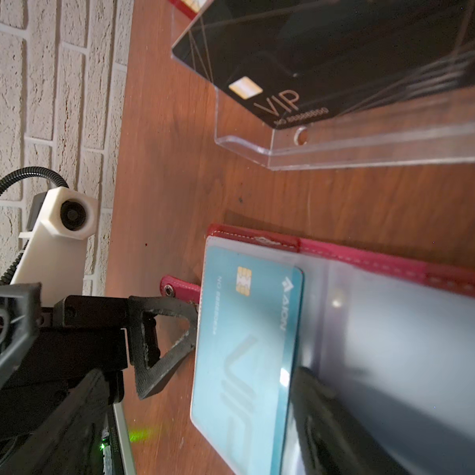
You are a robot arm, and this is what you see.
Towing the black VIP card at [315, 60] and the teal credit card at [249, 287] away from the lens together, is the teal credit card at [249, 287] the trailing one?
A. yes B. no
B
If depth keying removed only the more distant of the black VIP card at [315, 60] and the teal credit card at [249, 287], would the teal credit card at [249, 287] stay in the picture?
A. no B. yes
A
